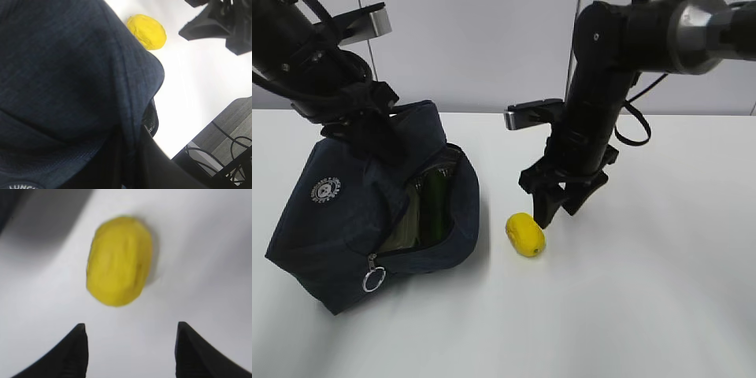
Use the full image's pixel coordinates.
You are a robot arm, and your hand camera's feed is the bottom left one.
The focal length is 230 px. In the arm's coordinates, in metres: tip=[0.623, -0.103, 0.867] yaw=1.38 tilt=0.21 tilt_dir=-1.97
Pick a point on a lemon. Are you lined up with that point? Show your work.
Lemon: pixel (119, 260)
Spot straight below the gripper: (148, 280)
Offset right in the picture ≈ -0.018 m
Offset up in the picture ≈ 0.027 m
Picture right, in the arm's axes = (cos(yaw), sin(yaw)) = (cos(1.38), sin(1.38)) = (0.190, 0.982)
Picture up, in the arm's axes = (-sin(yaw), cos(yaw)) = (-0.982, 0.190)
Move = offset right × picture right + offset up × picture up = -0.018 × (0.190, 0.982) + 0.027 × (-0.982, 0.190) = (-0.030, -0.013) m
New position = tip + move = (0.623, -0.103) + (-0.030, -0.013) = (0.593, -0.116) m
Distance to move = √((-0.030)² + (-0.013)²) = 0.033 m
Lined up (within 0.02 m)? 0.033 ≥ 0.02, so no
